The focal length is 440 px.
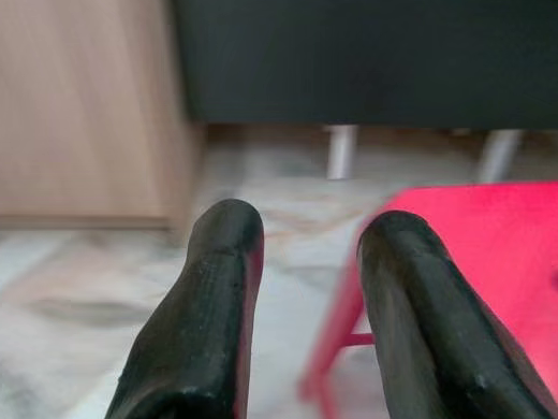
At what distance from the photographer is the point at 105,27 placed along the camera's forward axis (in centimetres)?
65.9

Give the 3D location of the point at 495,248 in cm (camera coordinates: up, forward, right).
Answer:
(-3.4, 37.3, 18.6)

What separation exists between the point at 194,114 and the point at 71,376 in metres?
0.562

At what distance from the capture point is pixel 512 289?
33.9 cm

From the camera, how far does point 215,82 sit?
2.947 ft

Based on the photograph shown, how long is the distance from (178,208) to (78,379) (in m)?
0.372

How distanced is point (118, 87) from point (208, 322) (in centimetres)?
75.0

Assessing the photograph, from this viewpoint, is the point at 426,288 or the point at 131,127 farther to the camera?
the point at 131,127

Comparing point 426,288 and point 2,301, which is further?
point 2,301

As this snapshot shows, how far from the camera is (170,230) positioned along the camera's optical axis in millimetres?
998

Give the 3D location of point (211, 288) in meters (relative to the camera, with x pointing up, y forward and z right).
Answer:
(-0.012, 0.066, -0.010)

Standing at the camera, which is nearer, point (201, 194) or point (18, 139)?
point (18, 139)

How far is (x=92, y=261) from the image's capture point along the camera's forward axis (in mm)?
930

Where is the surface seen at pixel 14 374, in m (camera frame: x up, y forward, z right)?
(-0.286, 0.749, -0.459)

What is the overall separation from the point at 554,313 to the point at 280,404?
0.500m

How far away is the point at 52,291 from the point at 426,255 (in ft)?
3.076

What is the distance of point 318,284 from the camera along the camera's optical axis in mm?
905

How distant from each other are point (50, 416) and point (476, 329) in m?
0.813

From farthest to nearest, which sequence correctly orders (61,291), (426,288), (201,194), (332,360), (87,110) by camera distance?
(201,194) > (61,291) > (87,110) > (332,360) > (426,288)

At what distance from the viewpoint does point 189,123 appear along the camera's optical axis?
39.52 inches

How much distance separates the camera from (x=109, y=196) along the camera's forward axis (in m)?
0.876

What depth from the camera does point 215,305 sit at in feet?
0.208

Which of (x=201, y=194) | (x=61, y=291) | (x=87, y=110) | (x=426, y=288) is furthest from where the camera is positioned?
(x=201, y=194)
